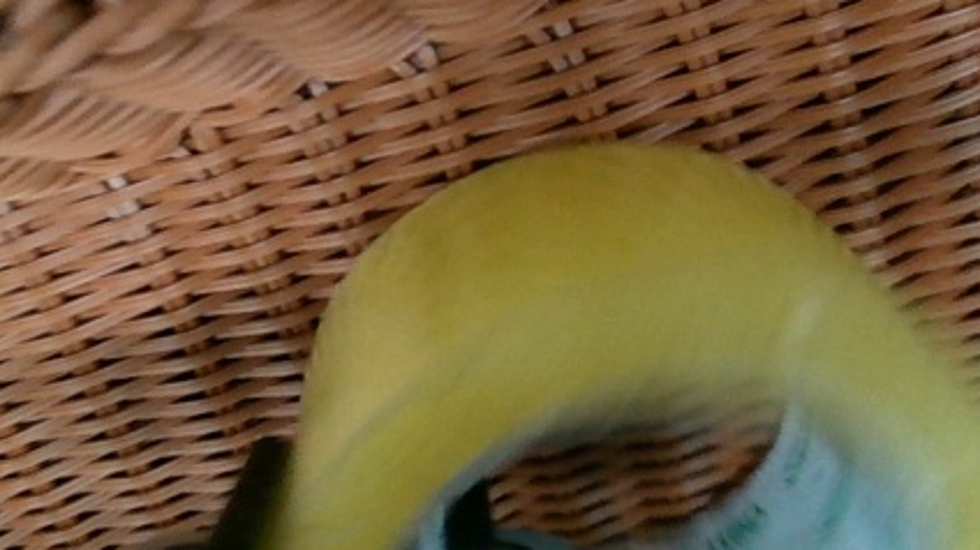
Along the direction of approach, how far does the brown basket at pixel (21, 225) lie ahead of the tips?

Approximately 1.0 cm.

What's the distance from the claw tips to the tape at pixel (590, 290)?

Approximately 6.8 cm.

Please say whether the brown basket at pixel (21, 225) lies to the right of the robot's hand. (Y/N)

N.

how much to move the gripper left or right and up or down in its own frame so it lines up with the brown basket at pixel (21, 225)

Left by 6.6 cm, then up by 4.8 cm.

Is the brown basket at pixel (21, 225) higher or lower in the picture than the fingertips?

Higher.

